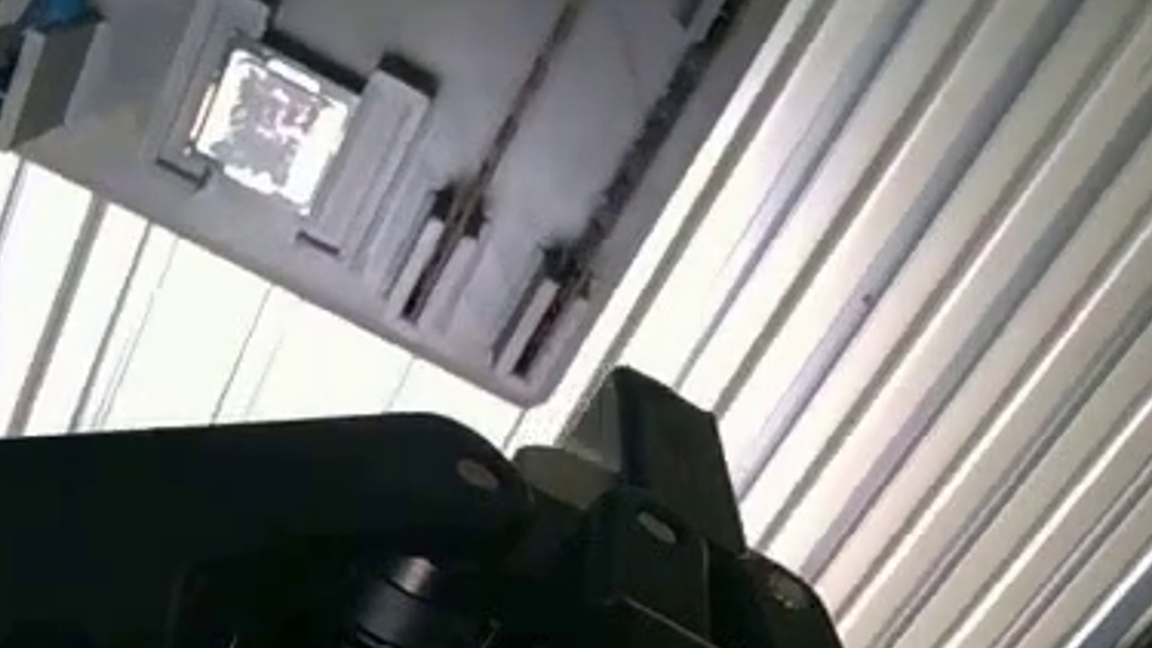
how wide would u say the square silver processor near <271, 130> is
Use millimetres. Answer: roughly 36 mm
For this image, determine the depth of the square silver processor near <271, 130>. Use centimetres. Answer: It's 32.9 cm away.
